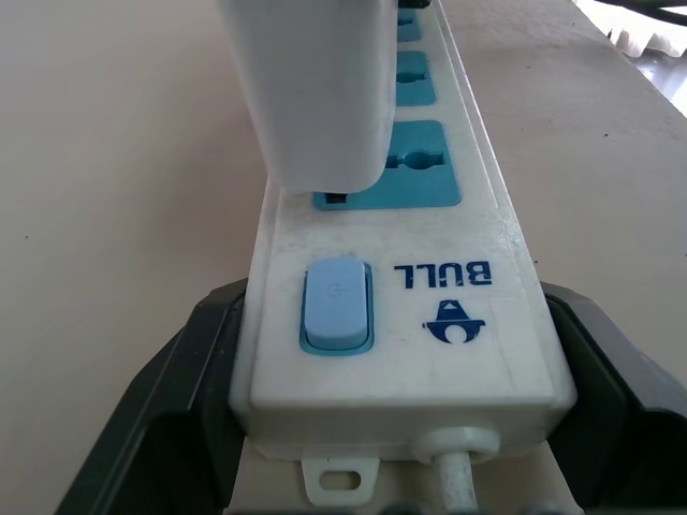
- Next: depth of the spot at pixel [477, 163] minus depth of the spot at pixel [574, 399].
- 34 millimeters
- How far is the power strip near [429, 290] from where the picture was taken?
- 78 millimeters
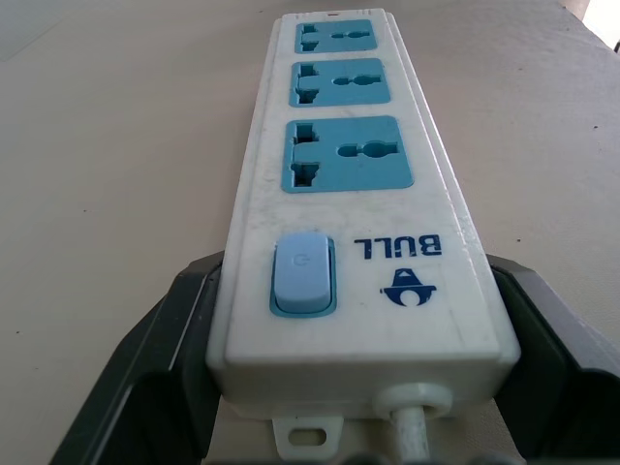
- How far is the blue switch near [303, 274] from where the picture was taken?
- 72 millimeters
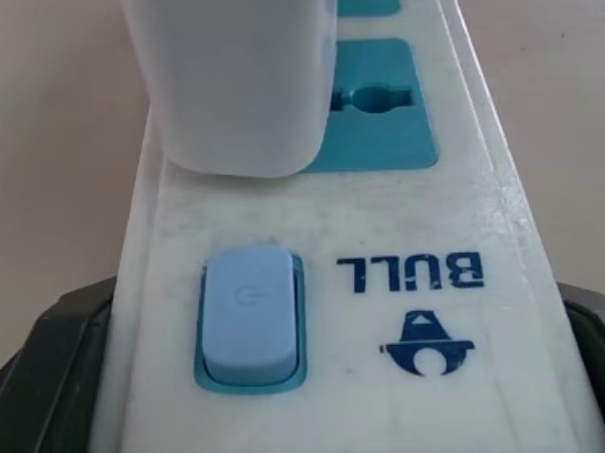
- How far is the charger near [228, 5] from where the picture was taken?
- 68 millimeters
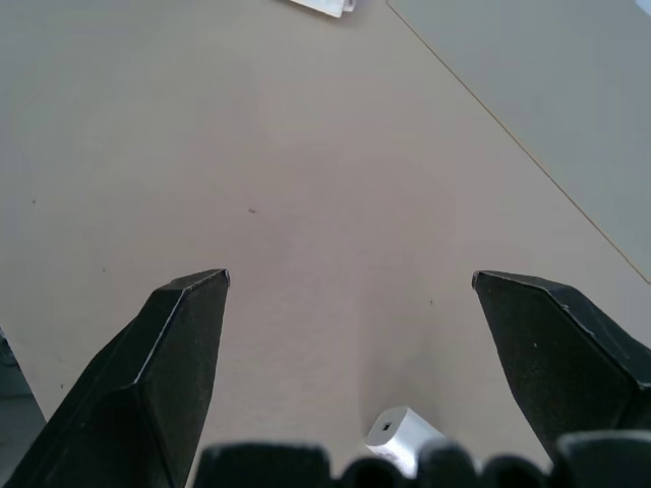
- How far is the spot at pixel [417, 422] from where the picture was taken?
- 202 millimeters
